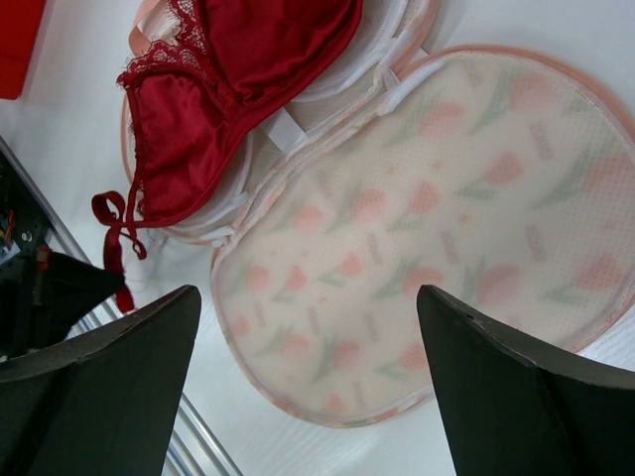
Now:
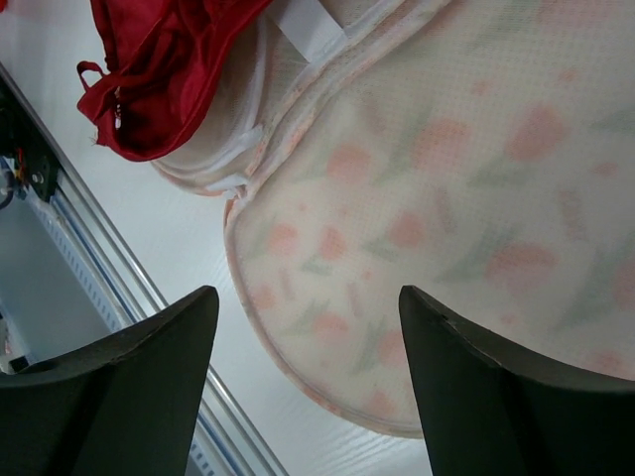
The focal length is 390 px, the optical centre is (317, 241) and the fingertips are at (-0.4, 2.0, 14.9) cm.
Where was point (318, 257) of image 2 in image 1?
[285, 289]
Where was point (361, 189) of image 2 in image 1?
[317, 237]
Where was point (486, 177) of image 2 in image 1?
[398, 225]
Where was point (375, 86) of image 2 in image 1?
[326, 168]
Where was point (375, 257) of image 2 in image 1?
[328, 285]
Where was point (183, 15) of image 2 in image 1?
[203, 115]
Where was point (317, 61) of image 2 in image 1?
[287, 151]
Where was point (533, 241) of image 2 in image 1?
[429, 266]
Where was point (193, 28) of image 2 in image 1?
[210, 124]
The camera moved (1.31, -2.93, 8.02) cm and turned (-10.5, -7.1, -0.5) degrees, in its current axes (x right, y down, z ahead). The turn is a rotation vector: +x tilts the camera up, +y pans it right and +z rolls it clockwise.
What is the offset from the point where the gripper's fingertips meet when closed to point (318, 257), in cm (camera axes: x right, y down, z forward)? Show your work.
Match in image 1: (285, 289)
Lens distortion: small
With the camera's turn undone = (285, 289) rotated by (10.5, 7.1, 0.5) degrees = (333, 217)
Disparity in y = 217 - 257 = -40 px
Pixels from centre = 217 - 241 = -24 px
Depth = (focal length * move down - pixels from centre * move ahead) / disparity = (390 * (-2.93) - (-24) * 8.02) / (-40) = (-1142.7 - (-192.48)) / (-40) = -950.22 / (-40) = 23.8 cm
Right of the camera = (x - centre x) * depth / focal length = (318 - 317) * 23.8 / 390 = 0.1 cm
Down from the camera = (y - centre y) * depth / focal length = (257 - 241) * 23.8 / 390 = 1.0 cm
From the fingertips = (right, down, depth) - fingertips = (0.1, 1.0, 23.8) - (-0.4, 2.0, 14.9) = (0.5, -1.0, 8.9) cm
Would closing now pinch that exact spot? no
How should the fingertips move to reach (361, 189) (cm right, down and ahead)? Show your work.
Match in image 1: (317, 237)
Lens distortion: small
With the camera's turn undone = (317, 237) rotated by (10.5, 7.1, 0.5) degrees = (367, 164)
Disparity in y = 164 - 189 = -25 px
Pixels from centre = 164 - 241 = -77 px
Depth = (focal length * move down - pixels from centre * move ahead) / disparity = (390 * (-2.93) - (-77) * 8.02) / (-25) = (-1142.7 - (-617.54)) / (-25) = -525.16 / (-25) = 21.0 cm
Right of the camera = (x - centre x) * depth / focal length = (361 - 317) * 21.0 / 390 = 2.4 cm
Down from the camera = (y - centre y) * depth / focal length = (189 - 241) * 21.0 / 390 = -2.8 cm
From the fingertips = (right, down, depth) - fingertips = (2.4, -2.8, 21.0) - (-0.4, 2.0, 14.9) = (2.8, -4.8, 6.1) cm
Would closing now pinch that exact spot? no
